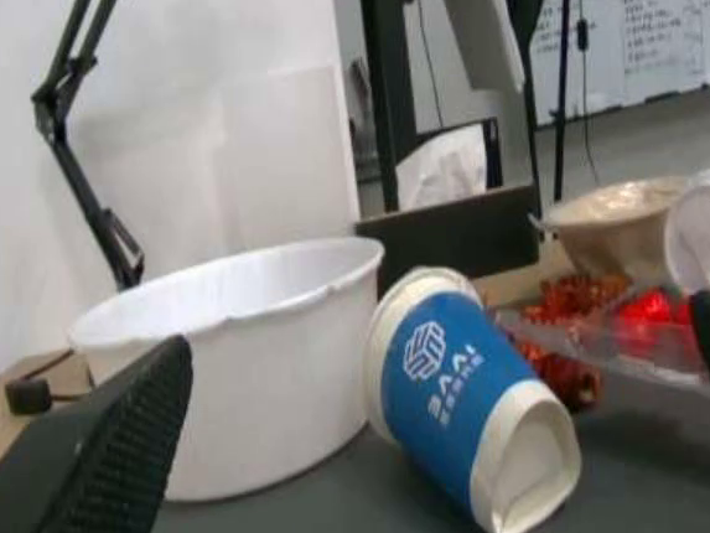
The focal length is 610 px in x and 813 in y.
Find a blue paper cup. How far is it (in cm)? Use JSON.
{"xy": [450, 388], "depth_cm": 30.2}
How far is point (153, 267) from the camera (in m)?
0.822
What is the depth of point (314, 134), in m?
0.773
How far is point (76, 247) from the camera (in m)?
0.818
